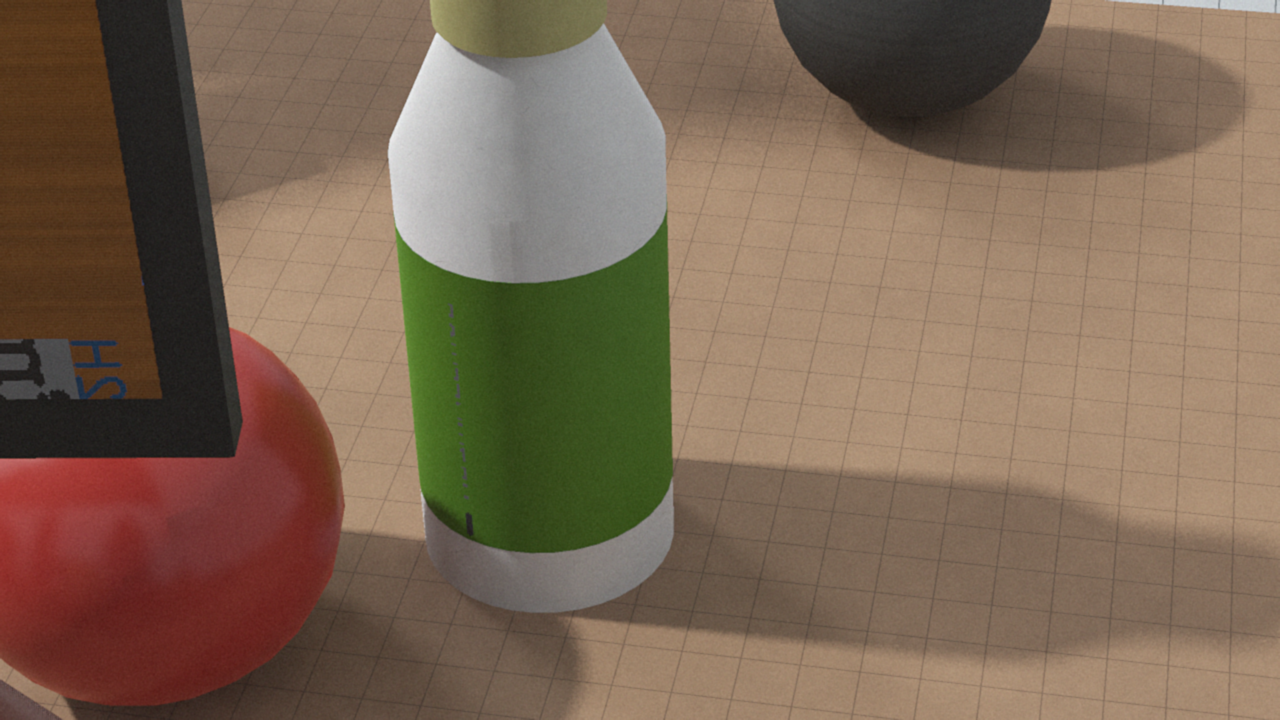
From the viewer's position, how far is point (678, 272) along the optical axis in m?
0.588

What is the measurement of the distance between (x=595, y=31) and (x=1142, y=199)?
0.675 ft

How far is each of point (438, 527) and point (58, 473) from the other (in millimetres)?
85

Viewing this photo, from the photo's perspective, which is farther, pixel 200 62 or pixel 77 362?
pixel 200 62

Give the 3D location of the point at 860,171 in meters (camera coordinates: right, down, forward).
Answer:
(0.052, -0.044, 0.619)

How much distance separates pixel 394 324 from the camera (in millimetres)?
575

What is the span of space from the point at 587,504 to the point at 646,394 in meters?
0.023

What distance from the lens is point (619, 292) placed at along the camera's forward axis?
0.462 metres

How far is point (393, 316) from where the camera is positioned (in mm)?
577

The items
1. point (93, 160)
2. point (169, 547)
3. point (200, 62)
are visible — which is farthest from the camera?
point (200, 62)

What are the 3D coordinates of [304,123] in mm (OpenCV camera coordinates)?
(-82, -58, 642)

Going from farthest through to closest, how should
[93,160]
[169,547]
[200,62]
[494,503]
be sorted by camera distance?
[200,62] > [494,503] > [169,547] > [93,160]

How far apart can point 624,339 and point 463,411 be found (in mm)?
32

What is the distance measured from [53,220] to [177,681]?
128 millimetres

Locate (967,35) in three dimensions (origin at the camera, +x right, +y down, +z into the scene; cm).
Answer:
(7.4, -7.4, 59.9)

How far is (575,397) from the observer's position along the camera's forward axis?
1.542 ft

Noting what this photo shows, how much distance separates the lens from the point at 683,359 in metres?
0.562

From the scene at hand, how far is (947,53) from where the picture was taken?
0.600 meters

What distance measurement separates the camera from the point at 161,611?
44.4cm

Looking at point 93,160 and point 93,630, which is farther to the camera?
point 93,630

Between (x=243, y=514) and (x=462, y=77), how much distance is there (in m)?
0.083

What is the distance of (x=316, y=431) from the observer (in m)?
0.467

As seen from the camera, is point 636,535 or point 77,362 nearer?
point 77,362
